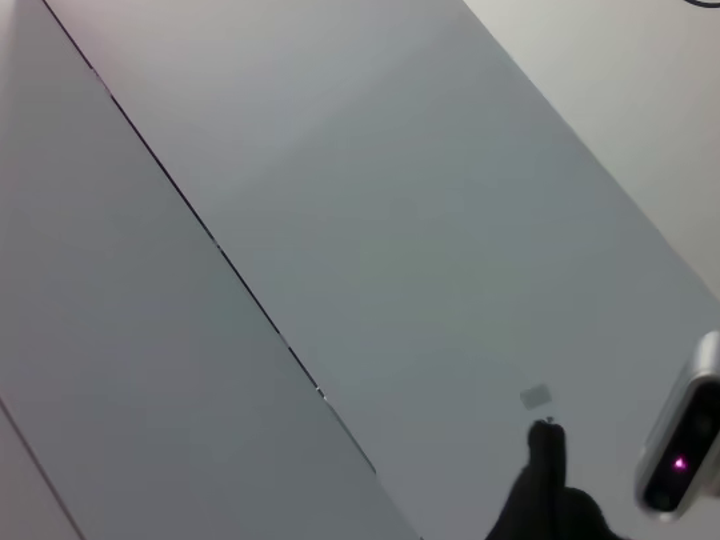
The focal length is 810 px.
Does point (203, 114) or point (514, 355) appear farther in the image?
point (203, 114)

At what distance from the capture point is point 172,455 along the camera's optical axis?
26.81 inches

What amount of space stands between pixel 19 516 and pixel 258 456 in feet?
0.872

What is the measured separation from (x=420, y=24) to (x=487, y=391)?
0.407m

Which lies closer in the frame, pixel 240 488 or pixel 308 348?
pixel 240 488

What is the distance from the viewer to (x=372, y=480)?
89.4 centimetres

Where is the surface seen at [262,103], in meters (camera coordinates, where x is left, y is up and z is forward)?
(0.115, 0.196, 0.953)

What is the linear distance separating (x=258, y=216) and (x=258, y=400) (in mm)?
234

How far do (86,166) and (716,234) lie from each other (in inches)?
25.63

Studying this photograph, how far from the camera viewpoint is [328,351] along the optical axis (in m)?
0.923

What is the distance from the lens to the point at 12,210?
724 mm

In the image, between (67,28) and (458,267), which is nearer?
(458,267)

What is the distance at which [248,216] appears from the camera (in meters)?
0.955

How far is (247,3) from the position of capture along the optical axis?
96.2cm

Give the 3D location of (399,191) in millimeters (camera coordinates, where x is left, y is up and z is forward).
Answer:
(-44, 88, 903)

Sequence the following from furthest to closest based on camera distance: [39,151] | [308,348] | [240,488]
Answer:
[308,348]
[39,151]
[240,488]

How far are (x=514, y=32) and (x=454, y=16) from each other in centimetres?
6.7

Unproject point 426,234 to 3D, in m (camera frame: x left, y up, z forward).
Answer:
(-0.073, 0.040, 0.893)

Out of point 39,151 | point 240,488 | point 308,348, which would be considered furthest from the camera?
point 308,348

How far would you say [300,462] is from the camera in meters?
0.814

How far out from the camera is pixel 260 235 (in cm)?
95.0

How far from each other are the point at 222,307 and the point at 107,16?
410 millimetres

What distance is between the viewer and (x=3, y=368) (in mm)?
603
